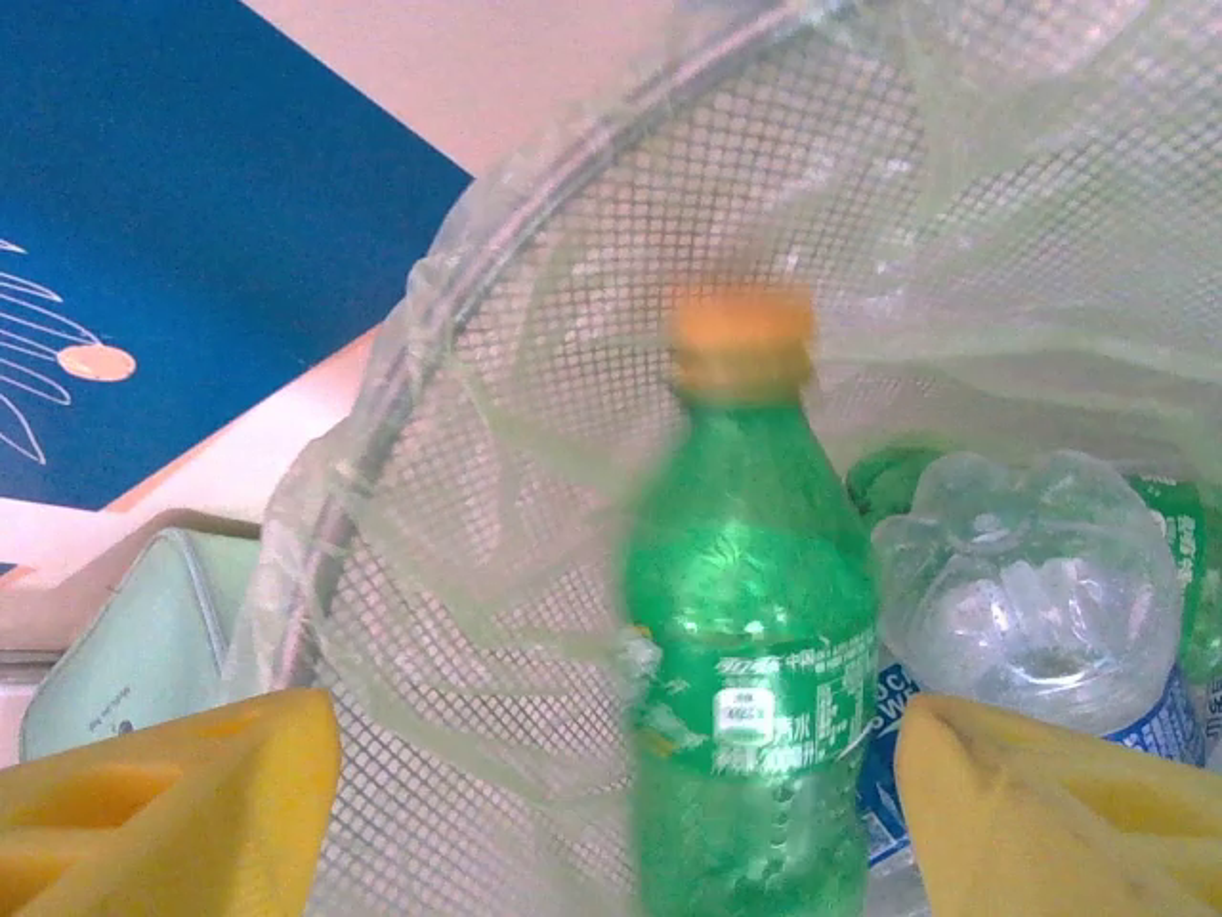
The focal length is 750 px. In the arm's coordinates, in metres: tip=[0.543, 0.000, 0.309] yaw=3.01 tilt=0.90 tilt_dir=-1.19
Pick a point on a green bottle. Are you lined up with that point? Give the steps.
Green bottle: pixel (749, 652)
Spot straight below the gripper: (765, 713)
Offset right in the image ≈ -0.001 m
Offset up in the image ≈ 0.011 m
Image right, in the arm's axes = (cos(yaw), sin(yaw)) = (cos(3.01), sin(3.01)) = (-0.991, 0.131)
Image up, in the arm's axes = (-sin(yaw), cos(yaw)) = (-0.131, -0.991)
Move = offset right × image right + offset up × image up = -0.001 × (-0.991, 0.131) + 0.011 × (-0.131, -0.991) = (0.000, -0.011) m
New position = tip + move = (0.543, 0.000) + (0.000, -0.011) = (0.543, -0.011) m
Distance to move = √(0.000² + (-0.011)²) = 0.011 m
Lined up (within 0.02 m)? 0.011 < 0.02, so yes
